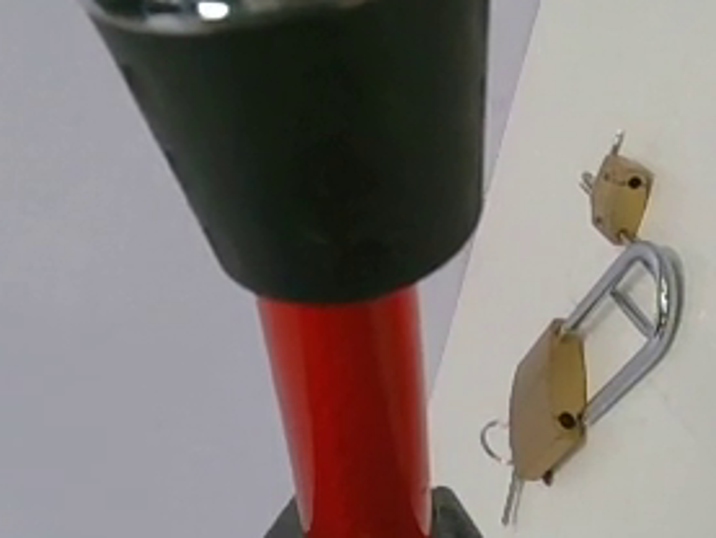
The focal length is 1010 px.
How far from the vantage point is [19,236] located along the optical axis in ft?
1.944

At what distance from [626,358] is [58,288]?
0.362 meters

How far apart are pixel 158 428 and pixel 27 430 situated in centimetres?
8.0

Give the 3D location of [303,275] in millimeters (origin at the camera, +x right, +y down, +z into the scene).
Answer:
(-4, 1, 71)

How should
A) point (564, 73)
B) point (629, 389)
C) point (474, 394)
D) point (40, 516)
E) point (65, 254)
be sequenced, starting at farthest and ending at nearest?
point (40, 516)
point (65, 254)
point (474, 394)
point (564, 73)
point (629, 389)

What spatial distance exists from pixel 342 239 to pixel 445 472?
0.527 metres

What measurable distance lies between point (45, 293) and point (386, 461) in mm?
549

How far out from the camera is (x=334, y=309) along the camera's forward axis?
0.074 m

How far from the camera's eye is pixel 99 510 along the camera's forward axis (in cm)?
64.9

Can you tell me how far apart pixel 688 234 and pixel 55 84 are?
0.369 metres

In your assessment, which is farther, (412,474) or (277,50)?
(412,474)

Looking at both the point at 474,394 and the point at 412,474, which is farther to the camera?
the point at 474,394

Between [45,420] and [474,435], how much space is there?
10.70 inches

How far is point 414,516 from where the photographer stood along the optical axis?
94mm

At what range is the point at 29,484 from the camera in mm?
638

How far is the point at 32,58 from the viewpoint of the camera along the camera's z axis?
0.566m

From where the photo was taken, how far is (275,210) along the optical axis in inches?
2.63

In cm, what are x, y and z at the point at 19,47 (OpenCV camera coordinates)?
(-18.2, -11.8, 56.4)

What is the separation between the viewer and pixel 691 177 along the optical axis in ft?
1.168

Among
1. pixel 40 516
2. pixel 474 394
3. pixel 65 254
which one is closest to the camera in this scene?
pixel 474 394

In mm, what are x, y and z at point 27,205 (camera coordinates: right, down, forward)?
(-188, -35, 588)

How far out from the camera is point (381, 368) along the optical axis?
8.1cm

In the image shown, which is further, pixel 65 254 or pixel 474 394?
pixel 65 254
